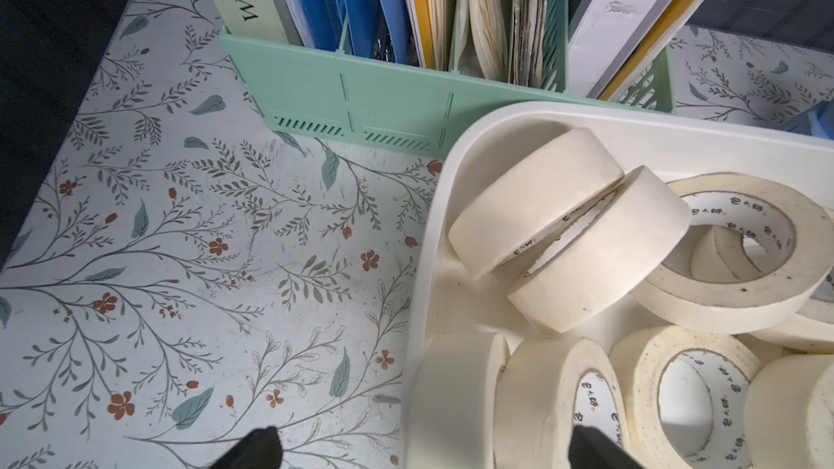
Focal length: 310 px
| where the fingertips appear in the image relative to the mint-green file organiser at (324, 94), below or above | Below. |
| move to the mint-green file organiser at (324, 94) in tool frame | 7.5 centimetres to the left, 9.1 centimetres up, 21.0 centimetres forward. |
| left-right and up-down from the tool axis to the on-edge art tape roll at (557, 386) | 7.2 centimetres to the right, 3.7 centimetres down. |
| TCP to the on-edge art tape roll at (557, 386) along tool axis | 5.6 centimetres. |
